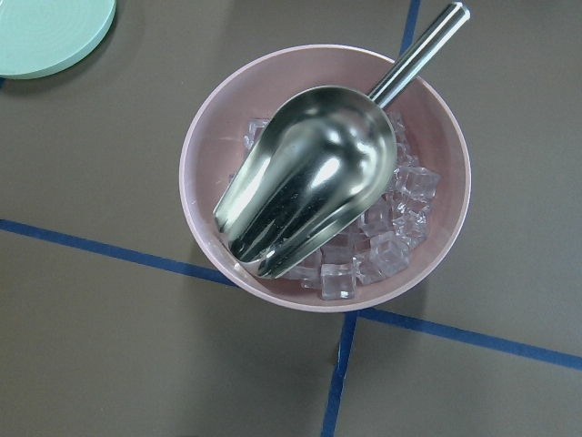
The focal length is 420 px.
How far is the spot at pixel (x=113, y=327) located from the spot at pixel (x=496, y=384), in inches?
12.4 inches
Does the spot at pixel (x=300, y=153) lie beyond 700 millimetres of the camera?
no
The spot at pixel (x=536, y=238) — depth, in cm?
36.5 centimetres
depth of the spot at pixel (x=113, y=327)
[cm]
35.3 centimetres
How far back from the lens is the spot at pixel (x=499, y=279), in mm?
356 millimetres
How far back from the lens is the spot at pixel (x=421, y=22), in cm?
43.9 centimetres
